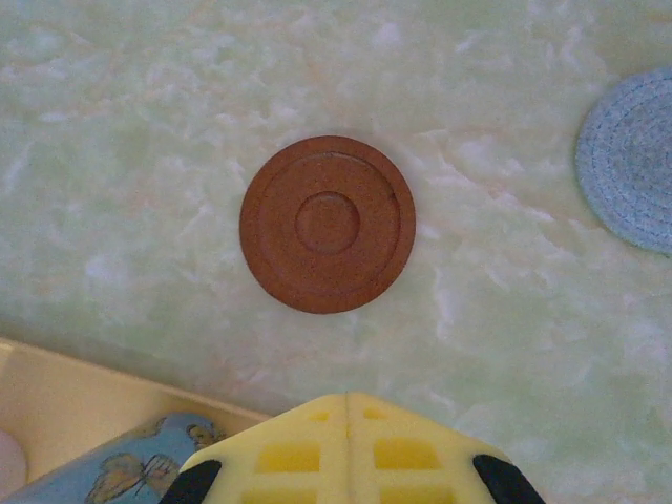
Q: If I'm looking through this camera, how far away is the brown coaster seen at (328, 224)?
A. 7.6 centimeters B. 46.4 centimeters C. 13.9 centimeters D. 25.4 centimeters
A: D
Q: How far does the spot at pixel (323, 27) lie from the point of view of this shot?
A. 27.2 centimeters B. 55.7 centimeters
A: A
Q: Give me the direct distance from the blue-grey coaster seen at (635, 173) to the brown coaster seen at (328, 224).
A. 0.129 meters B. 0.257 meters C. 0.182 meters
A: C
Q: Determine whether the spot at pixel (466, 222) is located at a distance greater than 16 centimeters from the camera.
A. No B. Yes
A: B
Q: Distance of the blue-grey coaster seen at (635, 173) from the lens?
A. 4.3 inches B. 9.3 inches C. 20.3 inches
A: B
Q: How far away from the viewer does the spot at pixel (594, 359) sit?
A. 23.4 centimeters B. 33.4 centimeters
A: A
